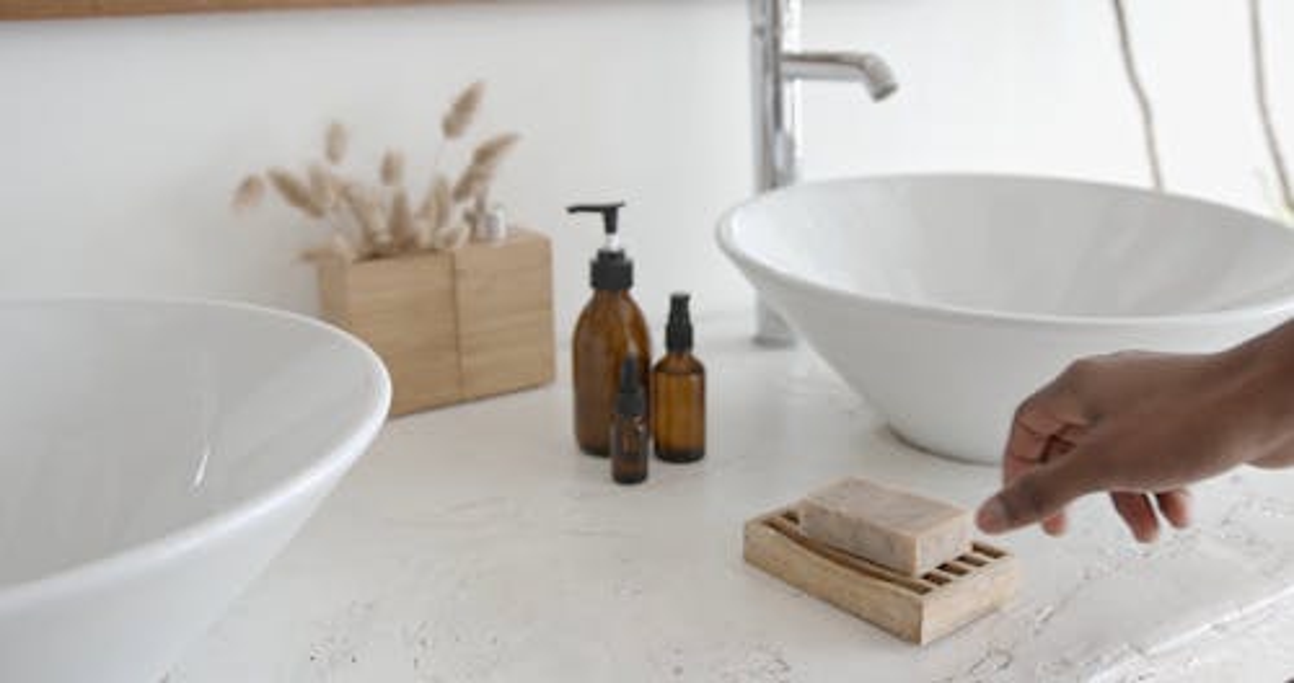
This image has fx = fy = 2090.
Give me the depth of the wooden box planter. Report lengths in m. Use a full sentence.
The photo places the wooden box planter at a depth of 1.44 m.

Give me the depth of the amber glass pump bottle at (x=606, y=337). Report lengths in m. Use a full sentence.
The photo places the amber glass pump bottle at (x=606, y=337) at a depth of 1.36 m.

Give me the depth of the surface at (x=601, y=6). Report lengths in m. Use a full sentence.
The photo places the surface at (x=601, y=6) at a depth of 1.58 m.

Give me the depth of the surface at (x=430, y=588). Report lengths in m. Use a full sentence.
The photo places the surface at (x=430, y=588) at a depth of 1.21 m.

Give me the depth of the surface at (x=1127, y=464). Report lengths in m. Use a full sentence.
The photo places the surface at (x=1127, y=464) at a depth of 1.00 m.

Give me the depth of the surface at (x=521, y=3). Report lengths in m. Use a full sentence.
The photo places the surface at (x=521, y=3) at a depth of 1.54 m.

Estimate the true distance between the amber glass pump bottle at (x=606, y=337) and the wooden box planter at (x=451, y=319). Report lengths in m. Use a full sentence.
A straight line from the amber glass pump bottle at (x=606, y=337) to the wooden box planter at (x=451, y=319) would be 0.13 m long.

